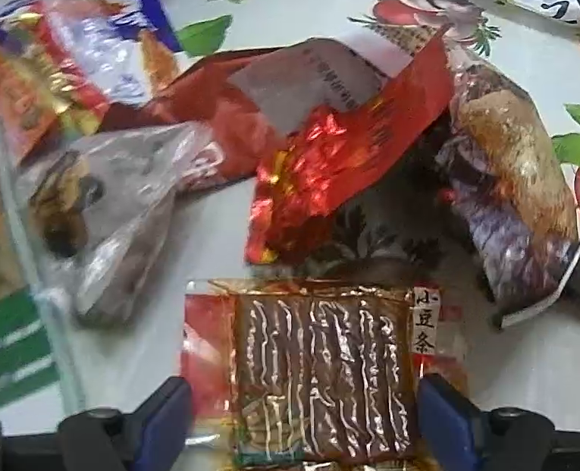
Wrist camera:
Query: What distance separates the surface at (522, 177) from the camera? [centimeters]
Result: 15.4 cm.
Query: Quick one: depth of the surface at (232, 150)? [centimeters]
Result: It's roughly 22.1 cm from the lens.
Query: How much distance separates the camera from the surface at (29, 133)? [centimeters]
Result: 20.7 cm from the camera.
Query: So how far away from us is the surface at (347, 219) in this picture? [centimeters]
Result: Looks like 22.1 cm.
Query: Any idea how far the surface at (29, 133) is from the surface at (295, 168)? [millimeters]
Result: ~108 mm
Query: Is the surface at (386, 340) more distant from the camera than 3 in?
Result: yes
